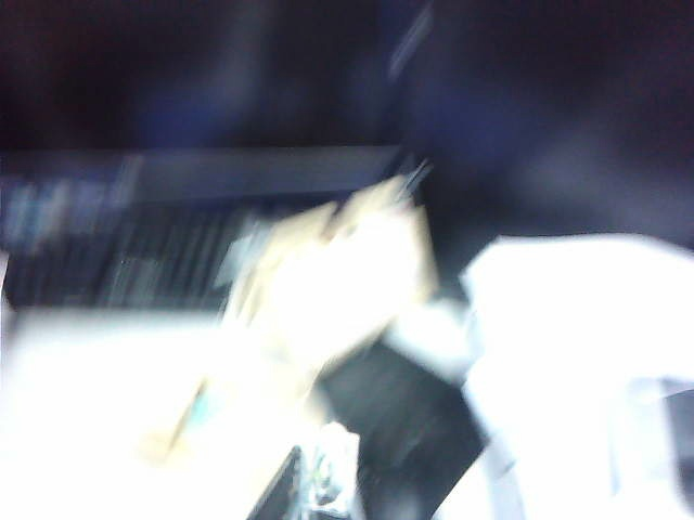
Operator: Say the depth of the point at <487, 237>. Report lengths in millimeters.
Robot: 586
Operator: Has the point at <89, 284> got more than 800 millimetres of space between it and the camera? Answer yes or no.
Robot: no
Operator: What's the depth to the point at <374, 78> in millimeters?
Robot: 524
